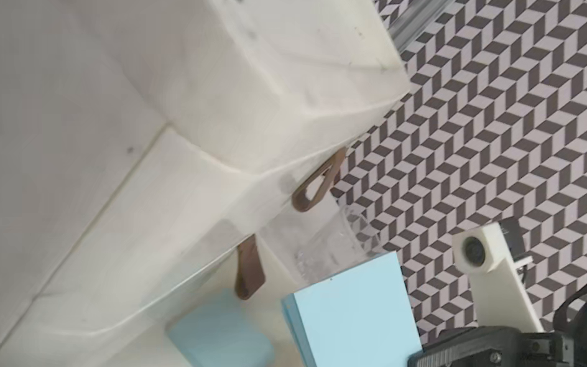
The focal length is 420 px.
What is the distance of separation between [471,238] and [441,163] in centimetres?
48.6

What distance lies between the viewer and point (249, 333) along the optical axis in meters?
0.39

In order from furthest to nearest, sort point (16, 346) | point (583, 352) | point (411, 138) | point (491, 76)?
1. point (411, 138)
2. point (491, 76)
3. point (583, 352)
4. point (16, 346)

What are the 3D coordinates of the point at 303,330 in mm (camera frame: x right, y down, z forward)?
(6, 74, 212)

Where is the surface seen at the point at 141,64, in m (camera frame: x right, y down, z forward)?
(-0.029, -0.021, 0.092)

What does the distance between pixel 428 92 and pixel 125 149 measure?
747 millimetres

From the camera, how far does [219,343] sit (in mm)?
358

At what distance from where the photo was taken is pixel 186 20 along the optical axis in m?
0.09

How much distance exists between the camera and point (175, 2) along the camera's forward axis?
8.7 centimetres

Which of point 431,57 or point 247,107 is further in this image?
point 431,57

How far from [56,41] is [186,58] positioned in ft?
0.09

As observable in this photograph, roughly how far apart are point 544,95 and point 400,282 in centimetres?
57.3

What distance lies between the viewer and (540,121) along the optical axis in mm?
675

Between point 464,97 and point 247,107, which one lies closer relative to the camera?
point 247,107

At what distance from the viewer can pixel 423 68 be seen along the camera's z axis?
78.1cm

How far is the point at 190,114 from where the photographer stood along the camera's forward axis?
93mm

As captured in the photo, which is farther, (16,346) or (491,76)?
(491,76)

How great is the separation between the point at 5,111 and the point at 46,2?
0.03 meters

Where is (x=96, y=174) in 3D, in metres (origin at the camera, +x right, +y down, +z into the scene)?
(-0.044, -0.001, 0.102)

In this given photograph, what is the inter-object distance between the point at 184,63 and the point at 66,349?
0.10 metres

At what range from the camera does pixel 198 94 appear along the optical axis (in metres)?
0.09

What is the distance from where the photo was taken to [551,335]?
0.25 meters

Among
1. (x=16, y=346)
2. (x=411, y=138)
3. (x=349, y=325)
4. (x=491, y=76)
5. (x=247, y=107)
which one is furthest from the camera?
(x=411, y=138)
